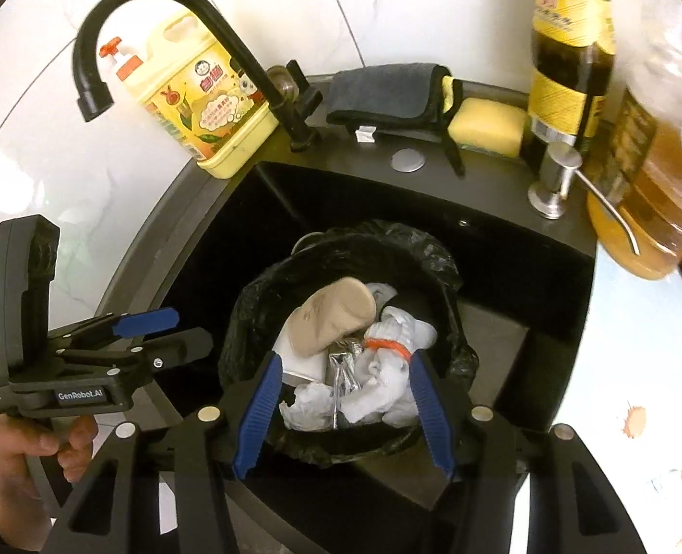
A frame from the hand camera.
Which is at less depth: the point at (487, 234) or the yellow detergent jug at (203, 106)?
point at (487, 234)
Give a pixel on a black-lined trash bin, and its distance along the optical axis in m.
(251, 313), 0.324 m
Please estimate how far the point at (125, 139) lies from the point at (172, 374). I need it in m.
0.302
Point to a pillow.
not in frame
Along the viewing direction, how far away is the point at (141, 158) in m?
0.302
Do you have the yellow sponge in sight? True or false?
true
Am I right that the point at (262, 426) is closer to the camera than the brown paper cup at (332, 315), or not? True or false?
true
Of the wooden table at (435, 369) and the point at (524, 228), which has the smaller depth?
not found
